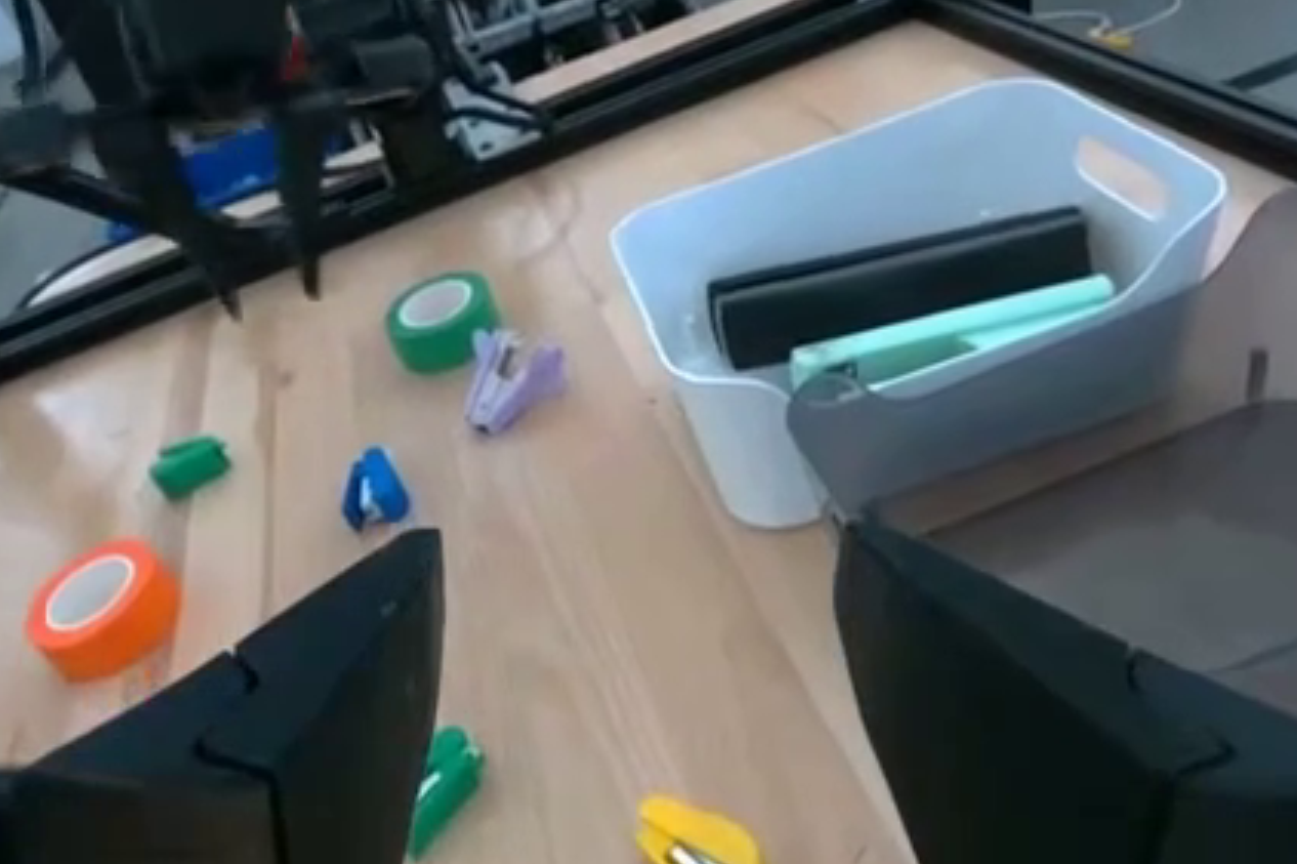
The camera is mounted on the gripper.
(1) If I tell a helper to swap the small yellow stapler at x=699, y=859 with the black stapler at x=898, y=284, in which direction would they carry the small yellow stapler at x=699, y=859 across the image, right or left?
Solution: Right.
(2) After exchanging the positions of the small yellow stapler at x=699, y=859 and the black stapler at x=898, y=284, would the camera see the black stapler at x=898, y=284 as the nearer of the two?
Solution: Yes.
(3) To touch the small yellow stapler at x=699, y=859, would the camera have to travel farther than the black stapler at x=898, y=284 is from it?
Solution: No.
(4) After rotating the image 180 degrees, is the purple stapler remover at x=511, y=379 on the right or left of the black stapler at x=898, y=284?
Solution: Right.
